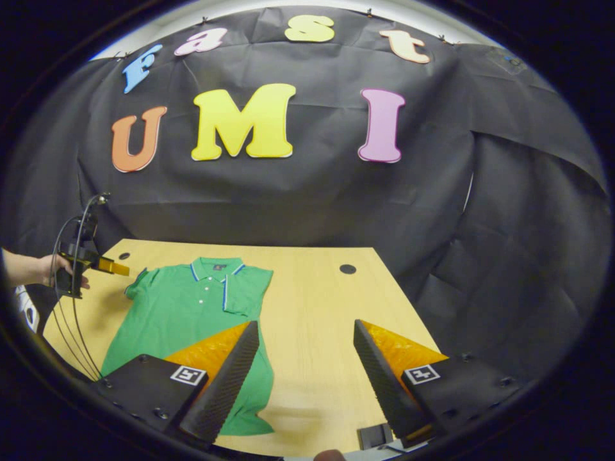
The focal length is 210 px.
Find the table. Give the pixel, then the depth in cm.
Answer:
[316, 307], 47.4 cm

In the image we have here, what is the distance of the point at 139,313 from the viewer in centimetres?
36.2

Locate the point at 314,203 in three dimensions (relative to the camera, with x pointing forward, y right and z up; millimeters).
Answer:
(691, 25, 103)

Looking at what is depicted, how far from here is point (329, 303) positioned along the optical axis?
0.488 meters

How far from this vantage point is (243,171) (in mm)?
629

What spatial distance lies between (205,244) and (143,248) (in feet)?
1.006

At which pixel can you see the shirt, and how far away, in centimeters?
(184, 314), 40.0 centimeters

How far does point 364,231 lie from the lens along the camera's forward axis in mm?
744

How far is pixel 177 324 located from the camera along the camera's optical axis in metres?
0.364

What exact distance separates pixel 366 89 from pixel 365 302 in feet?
2.453

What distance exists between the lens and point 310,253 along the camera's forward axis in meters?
0.728

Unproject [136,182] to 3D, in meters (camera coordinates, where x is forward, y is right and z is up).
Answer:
(0.586, -0.692, 0.230)

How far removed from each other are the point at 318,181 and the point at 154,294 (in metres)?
0.653

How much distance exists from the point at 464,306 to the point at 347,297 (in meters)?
0.592

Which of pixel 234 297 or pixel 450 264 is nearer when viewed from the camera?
pixel 234 297

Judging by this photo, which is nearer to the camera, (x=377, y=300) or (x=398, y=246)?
(x=377, y=300)

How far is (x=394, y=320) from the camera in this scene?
0.417 m

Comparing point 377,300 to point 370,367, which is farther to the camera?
point 377,300

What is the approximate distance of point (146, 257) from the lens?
60.9 cm
